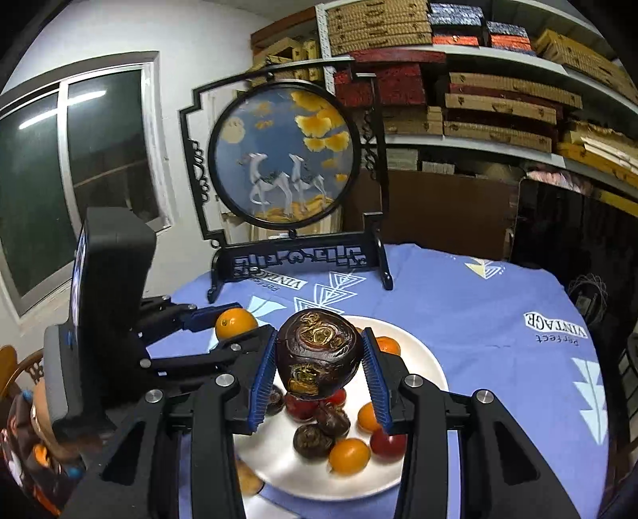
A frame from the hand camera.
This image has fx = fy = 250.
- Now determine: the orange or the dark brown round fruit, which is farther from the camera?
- I think the orange.
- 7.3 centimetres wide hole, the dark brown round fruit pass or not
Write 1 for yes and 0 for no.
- 1
